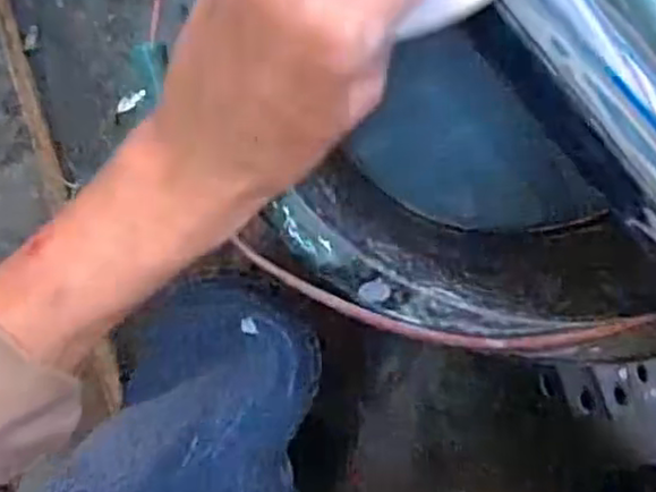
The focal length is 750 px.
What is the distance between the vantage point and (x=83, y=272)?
28.9 centimetres

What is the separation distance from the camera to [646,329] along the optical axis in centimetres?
33.2

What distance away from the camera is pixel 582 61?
0.928 feet

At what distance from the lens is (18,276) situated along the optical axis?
0.959ft

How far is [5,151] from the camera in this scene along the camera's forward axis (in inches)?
22.65

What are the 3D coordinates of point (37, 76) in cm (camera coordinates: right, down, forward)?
(-24.4, -14.2, 59.8)

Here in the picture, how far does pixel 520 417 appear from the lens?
637 millimetres

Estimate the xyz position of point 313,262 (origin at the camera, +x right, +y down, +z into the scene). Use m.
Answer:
(-0.007, 0.006, 0.341)

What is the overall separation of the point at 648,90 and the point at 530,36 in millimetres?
47

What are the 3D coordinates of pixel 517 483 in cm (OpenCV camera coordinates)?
(14.8, 18.3, 64.1)

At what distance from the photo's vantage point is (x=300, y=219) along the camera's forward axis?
34.1 cm

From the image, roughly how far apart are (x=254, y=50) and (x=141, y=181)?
7.1cm

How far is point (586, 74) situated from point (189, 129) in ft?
0.497

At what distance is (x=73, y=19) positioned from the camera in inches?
23.42

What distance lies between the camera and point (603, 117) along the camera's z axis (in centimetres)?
28.7

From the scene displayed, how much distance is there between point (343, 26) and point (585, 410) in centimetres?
36.3
